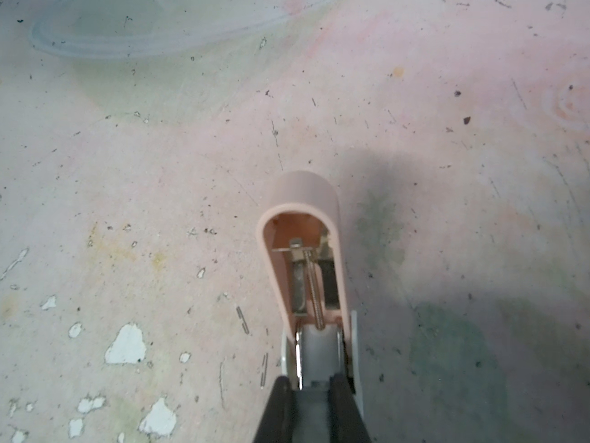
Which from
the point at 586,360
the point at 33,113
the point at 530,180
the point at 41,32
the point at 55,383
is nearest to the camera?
the point at 586,360

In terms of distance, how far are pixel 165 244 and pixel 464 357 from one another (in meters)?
0.15

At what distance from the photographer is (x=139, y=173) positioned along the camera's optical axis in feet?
0.59

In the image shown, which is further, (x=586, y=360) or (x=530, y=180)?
(x=530, y=180)

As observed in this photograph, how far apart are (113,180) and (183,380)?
0.11 meters

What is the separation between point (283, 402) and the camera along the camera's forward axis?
8.2cm

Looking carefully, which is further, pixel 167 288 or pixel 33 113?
pixel 33 113

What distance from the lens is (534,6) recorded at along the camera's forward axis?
156mm

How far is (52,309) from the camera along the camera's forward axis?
0.17 metres

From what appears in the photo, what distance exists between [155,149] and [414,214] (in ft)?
0.49

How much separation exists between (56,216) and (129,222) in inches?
1.99

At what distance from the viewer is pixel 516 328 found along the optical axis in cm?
11.7

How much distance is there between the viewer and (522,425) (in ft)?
0.35

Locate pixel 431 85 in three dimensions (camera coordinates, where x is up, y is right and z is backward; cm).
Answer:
(6.7, 7.2, -15.6)

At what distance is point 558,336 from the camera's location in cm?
11.3

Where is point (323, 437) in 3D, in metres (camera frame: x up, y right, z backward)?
(-0.054, 0.008, -0.082)

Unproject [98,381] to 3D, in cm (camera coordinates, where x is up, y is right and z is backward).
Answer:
(-7.0, -9.2, -14.9)

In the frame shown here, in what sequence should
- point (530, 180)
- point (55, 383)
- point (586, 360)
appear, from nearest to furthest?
point (586, 360)
point (530, 180)
point (55, 383)

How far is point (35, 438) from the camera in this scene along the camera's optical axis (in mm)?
148

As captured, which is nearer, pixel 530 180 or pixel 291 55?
pixel 530 180

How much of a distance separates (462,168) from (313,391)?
11.3 cm

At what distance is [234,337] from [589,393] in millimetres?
137

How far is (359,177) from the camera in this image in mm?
149
